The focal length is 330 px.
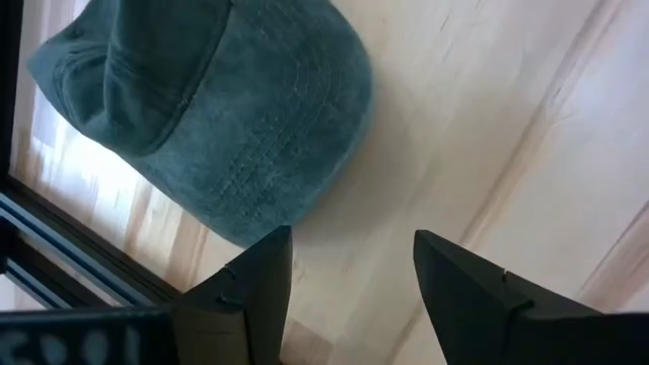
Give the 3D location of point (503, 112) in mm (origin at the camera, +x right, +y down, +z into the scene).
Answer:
(95, -39, 175)

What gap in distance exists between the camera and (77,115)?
7.72 inches

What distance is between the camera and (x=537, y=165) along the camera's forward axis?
0.568 feet

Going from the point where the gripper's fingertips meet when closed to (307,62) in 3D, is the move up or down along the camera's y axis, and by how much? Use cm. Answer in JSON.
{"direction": "up", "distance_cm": 8.2}

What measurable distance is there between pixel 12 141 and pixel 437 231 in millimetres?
391

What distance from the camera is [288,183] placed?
172 millimetres

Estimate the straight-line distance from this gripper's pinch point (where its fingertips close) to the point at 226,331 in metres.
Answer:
0.064

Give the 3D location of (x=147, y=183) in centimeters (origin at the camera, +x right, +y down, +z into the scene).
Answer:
(-14.5, -0.2, 26.3)

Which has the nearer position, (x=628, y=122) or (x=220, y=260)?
(x=628, y=122)

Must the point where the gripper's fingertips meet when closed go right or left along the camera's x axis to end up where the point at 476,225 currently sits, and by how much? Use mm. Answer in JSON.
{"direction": "right", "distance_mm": 75}

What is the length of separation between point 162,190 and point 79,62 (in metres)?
0.092

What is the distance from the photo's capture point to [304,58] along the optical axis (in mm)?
167

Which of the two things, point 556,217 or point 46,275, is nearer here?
point 556,217

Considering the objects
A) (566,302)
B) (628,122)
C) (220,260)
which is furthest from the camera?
(220,260)

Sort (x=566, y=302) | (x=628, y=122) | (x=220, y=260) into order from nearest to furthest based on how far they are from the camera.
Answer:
(x=566, y=302) < (x=628, y=122) < (x=220, y=260)

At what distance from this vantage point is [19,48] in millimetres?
285

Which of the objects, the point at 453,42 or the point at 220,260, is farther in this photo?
the point at 220,260

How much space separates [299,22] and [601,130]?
0.534 feet

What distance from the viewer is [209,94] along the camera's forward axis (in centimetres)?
16.6

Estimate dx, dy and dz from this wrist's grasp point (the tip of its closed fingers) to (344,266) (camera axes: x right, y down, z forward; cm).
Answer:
(0.1, 3.4, 10.6)

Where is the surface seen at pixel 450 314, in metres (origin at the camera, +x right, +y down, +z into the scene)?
(0.031, 0.032, 0.082)

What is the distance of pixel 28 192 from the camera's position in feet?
1.037

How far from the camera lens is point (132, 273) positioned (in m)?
0.274

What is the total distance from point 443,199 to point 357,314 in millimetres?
95

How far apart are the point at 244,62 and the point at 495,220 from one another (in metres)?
0.159

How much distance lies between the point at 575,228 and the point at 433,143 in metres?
0.086

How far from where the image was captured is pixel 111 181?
277mm
